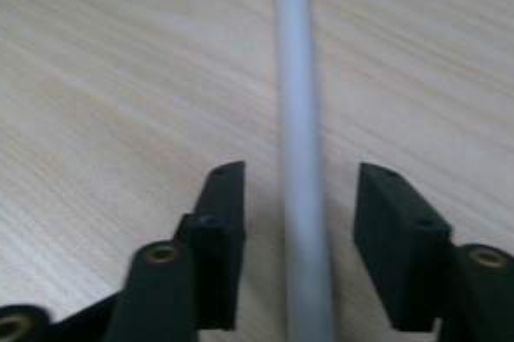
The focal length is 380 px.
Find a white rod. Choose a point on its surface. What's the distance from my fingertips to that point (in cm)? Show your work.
Where the fingertips would meet: pixel (293, 186), depth ≈ 11.2 cm
White rod: pixel (308, 271), depth ≈ 8.7 cm
Forward = object depth − fingertip depth = 8.7 − 11.2 = -2.5 cm
Right of the fingertips ≈ 0.2 cm
Down from the fingertips ≈ 1.8 cm
Total distance = √(forward² + right² + down²) = √((-2.5)² + 0.2² + 1.8²) = 3.1 cm
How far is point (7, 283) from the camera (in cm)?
10.6
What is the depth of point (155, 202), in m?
0.115
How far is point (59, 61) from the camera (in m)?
0.135
